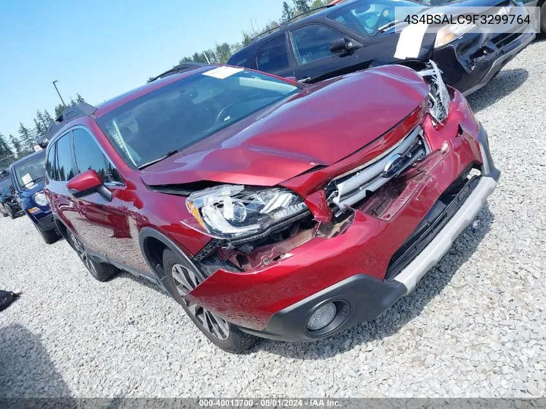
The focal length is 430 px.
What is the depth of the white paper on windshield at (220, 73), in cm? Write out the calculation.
Opposite edges: (205, 75), (243, 69)
Actual size ~ 34.6 cm
Size in pixels = sqrt((243 - 205)**2 + (75 - 69)**2) = 38 px
Depth = focal length * actual size / size in pixels = 430 * 34.6 / 38 = 391.5 cm
